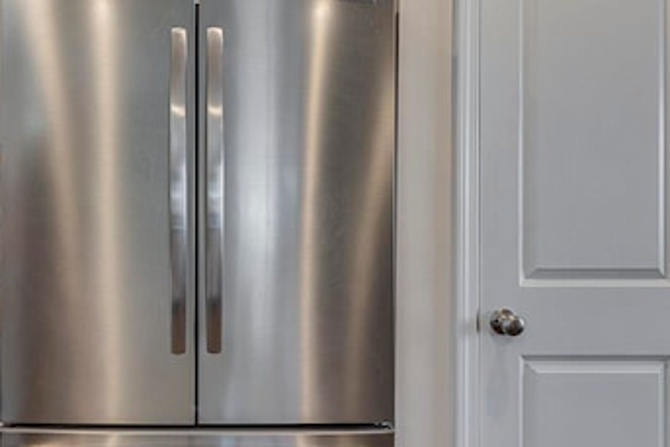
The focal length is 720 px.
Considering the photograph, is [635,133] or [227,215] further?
[635,133]

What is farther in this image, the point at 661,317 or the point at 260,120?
the point at 661,317

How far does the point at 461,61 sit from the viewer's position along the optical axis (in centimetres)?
188

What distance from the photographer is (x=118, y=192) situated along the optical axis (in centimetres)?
157

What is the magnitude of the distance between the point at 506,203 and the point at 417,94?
355 mm

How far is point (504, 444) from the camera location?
1.87 meters

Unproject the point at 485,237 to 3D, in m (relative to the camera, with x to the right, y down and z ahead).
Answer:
(0.37, 0.04, 1.88)

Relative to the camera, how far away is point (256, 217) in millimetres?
1614

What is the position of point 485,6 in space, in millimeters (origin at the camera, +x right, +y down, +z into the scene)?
(363, -535, 1890)

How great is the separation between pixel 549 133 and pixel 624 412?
28.3 inches

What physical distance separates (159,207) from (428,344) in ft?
2.53

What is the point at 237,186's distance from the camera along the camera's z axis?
1.61 meters

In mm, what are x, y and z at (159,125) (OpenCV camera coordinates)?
(-394, -218, 1589)

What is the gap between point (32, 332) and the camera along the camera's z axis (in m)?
1.54

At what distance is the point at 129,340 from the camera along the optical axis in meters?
1.57

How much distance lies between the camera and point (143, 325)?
1570 millimetres

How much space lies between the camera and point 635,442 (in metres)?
1.90

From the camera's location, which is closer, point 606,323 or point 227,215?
point 227,215

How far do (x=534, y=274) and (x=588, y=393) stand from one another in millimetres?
325

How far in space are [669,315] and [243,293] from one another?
3.52ft

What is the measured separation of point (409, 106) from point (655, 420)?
3.26 ft
